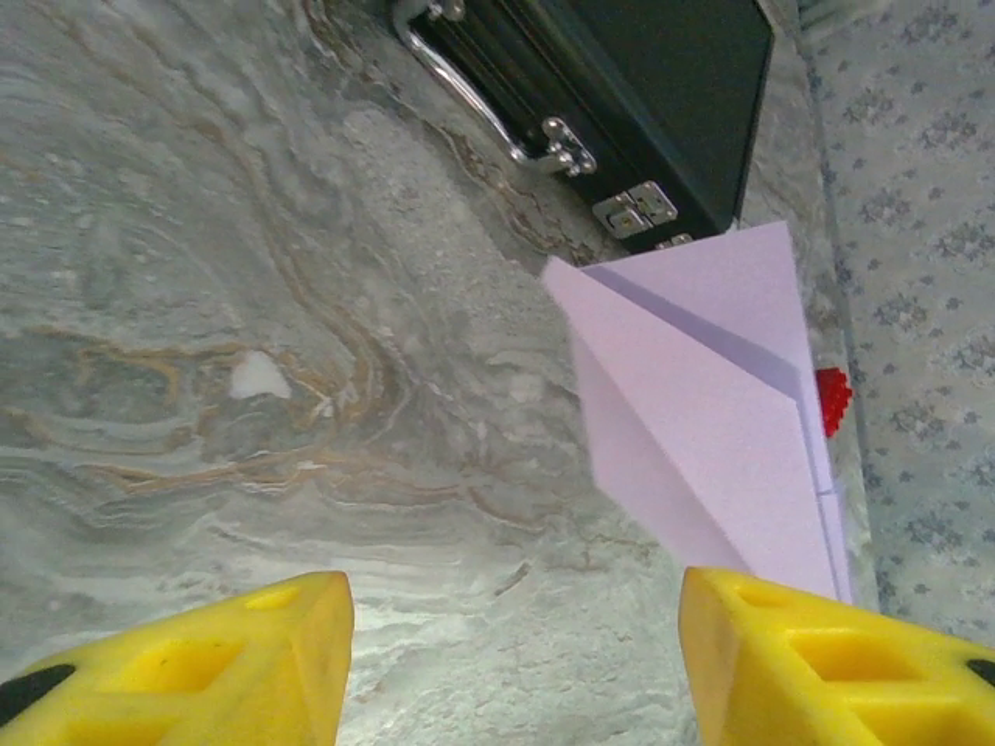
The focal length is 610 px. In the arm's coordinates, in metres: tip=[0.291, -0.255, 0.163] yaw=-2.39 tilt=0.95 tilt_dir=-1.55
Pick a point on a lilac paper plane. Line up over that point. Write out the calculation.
Lilac paper plane: pixel (703, 415)
Going straight down, the gripper lands at: (206, 547)
Gap right in the image ≈ 0.135 m
Gap up in the image ≈ 0.046 m
Image right, in the arm's axes = (cos(yaw), sin(yaw)) = (cos(-2.39), sin(-2.39)) = (-0.731, -0.683)
Image up, in the arm's axes = (-sin(yaw), cos(yaw)) = (0.683, -0.731)
Move = gap right * image right + gap up * image up = 0.135 * (-0.731, -0.683) + 0.046 * (0.683, -0.731) = (-0.067, -0.126) m
Target = tip + move = (0.291, -0.255) + (-0.067, -0.126) = (0.224, -0.381) m
Distance to move = sqrt((-0.067)^2 + (-0.126)^2) = 0.143 m
Lined up already (within 0.02 m)? 0.143 >= 0.02, so no
